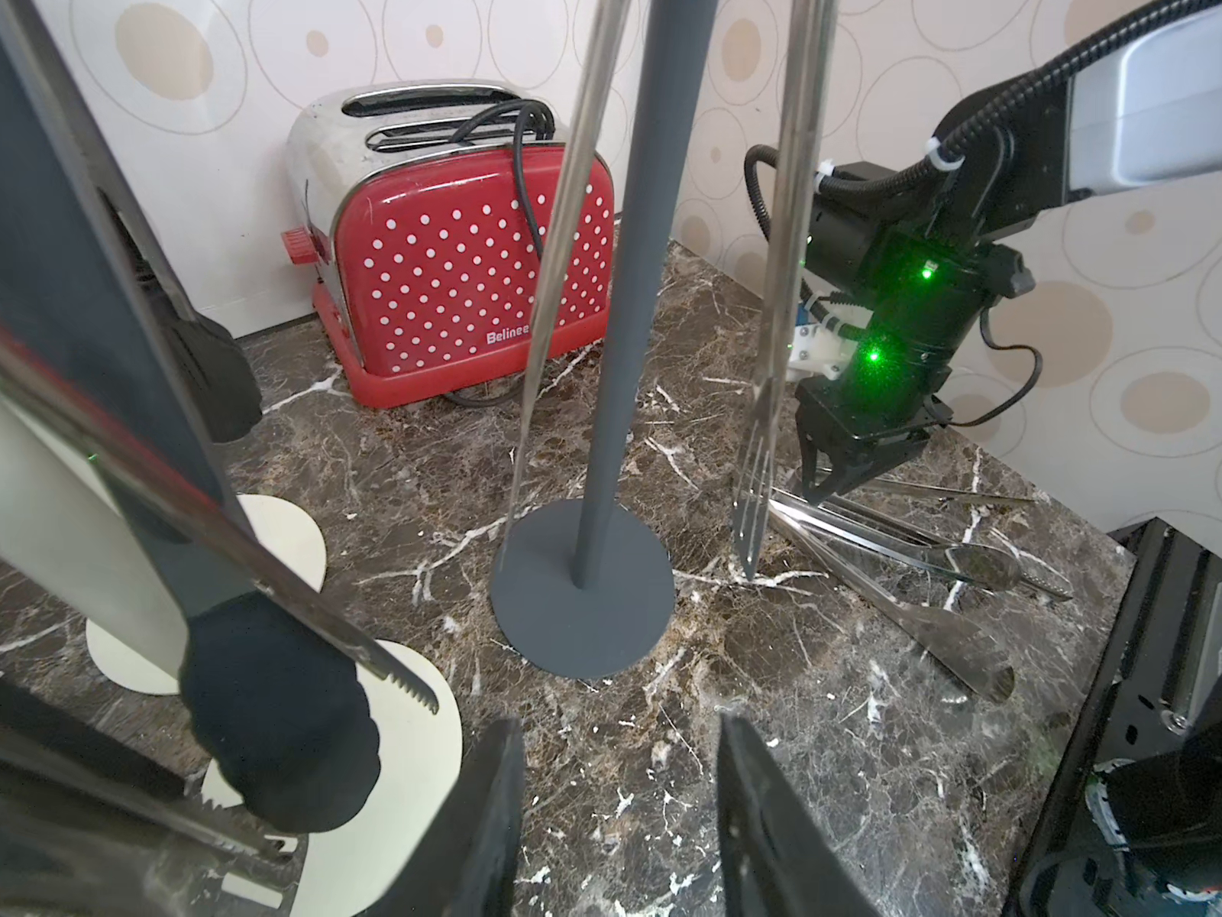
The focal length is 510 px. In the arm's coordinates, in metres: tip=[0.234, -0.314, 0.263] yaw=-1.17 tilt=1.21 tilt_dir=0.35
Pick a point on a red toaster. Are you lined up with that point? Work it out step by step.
Red toaster: at (412, 237)
Going straight down, the gripper lands at: (552, 887)
Gap right in the picture ≈ -0.141 m
Gap up in the picture ≈ 0.340 m
Picture right, in the arm's axes = (cos(yaw), sin(yaw)) = (cos(-1.17), sin(-1.17)) = (0.390, -0.921)
Picture up, in the arm's axes = (-sin(yaw), cos(yaw)) = (0.921, 0.390)
Move = gap right * picture right + gap up * picture up = -0.141 * (0.390, -0.921) + 0.340 * (0.921, 0.390) = (0.258, 0.262) m
Target = tip + move = (0.234, -0.314) + (0.258, 0.262) = (0.492, -0.052) m
Length of the move = sqrt(0.258^2 + 0.262^2) = 0.368 m
Lined up (within 0.02 m)? 0.368 >= 0.02, so no
